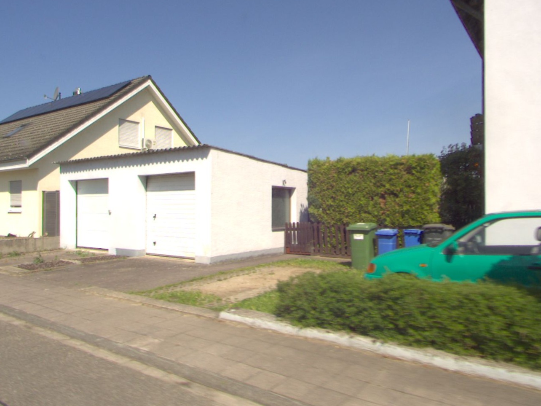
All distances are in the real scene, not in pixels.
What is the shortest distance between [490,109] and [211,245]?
717 centimetres

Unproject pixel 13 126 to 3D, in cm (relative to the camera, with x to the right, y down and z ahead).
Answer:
(-1424, -409, 2336)

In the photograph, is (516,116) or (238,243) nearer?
(516,116)

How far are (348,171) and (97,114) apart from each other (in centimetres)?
1192

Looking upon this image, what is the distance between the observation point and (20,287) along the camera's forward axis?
800 centimetres

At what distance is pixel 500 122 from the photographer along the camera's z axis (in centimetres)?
900

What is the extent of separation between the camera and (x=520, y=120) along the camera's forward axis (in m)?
8.76

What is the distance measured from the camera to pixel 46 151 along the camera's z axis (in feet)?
53.6

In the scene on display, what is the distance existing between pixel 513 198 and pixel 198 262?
7469mm

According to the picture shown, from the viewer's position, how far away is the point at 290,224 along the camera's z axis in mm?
12956

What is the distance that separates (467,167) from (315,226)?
5529 millimetres

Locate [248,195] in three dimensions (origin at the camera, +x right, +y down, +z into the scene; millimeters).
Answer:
(-608, -203, 11540)

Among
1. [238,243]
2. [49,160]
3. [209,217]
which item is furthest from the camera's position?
[49,160]

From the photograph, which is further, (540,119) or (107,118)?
(107,118)

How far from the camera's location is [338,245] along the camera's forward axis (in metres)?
11.9

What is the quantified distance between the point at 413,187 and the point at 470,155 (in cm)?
382

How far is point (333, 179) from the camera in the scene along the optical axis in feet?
39.2

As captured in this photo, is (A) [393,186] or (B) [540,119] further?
(A) [393,186]

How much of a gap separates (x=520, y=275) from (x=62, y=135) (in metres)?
16.9

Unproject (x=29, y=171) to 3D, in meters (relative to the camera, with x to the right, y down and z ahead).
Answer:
(-9.74, -1.21, 17.01)

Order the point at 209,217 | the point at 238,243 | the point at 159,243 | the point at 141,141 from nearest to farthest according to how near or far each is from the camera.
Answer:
the point at 209,217 → the point at 238,243 → the point at 159,243 → the point at 141,141

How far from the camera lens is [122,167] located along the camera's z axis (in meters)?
12.5

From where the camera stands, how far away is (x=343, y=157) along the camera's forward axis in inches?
467
